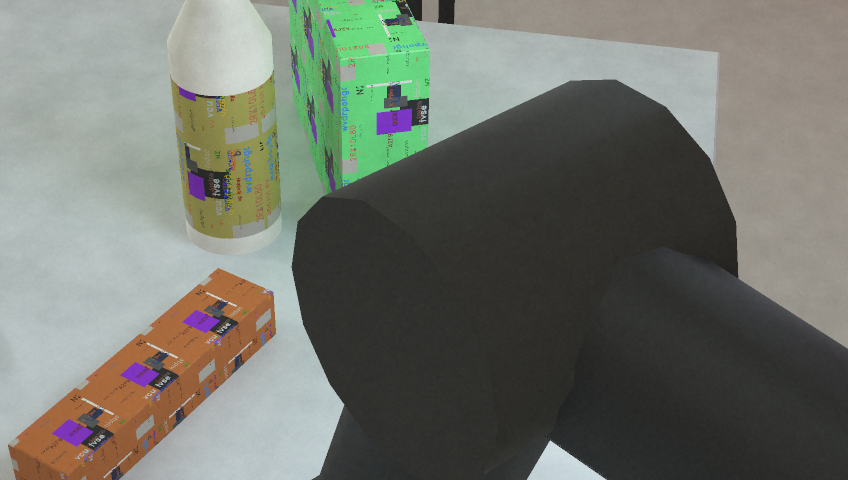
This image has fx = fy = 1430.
From where the picture was taken, the box near [360, 89] is about 37.2 in away.
In camera coordinates, pixel [50, 85] has a depth of 47.3 in.
In this image, the depth of pixel [744, 259] is roughly 79.3 in.
Between pixel [354, 268] and pixel [188, 109], the lens is nearest to pixel [354, 268].
From the viewpoint of this photo, pixel [787, 479] is 16.0 in away.
